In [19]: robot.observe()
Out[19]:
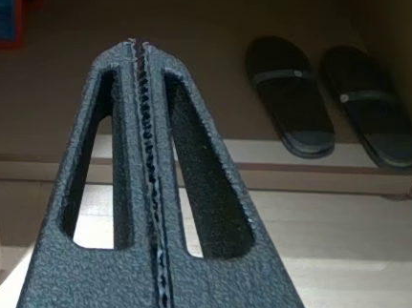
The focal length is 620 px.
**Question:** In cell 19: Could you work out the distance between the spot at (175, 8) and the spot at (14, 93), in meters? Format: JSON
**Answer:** {"answer_m": 0.387}

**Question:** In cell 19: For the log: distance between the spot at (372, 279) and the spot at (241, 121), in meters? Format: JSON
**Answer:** {"answer_m": 0.316}

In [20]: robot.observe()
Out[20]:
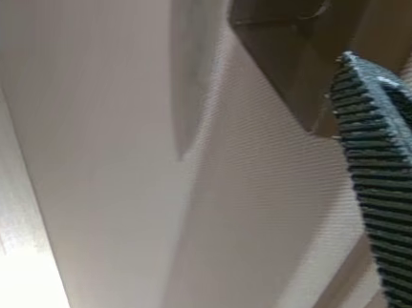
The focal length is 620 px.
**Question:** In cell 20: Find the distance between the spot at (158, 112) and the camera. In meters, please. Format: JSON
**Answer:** {"answer_m": 0.408}

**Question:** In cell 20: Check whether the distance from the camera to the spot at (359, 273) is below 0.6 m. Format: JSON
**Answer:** {"answer": true}

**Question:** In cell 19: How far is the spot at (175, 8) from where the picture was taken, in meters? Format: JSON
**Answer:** {"answer_m": 1.251}

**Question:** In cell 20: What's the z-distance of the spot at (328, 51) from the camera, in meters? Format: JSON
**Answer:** {"answer_m": 0.206}

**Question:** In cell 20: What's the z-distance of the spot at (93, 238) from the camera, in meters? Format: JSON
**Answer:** {"answer_m": 0.737}

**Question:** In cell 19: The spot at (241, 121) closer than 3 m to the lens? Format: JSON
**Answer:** {"answer": true}

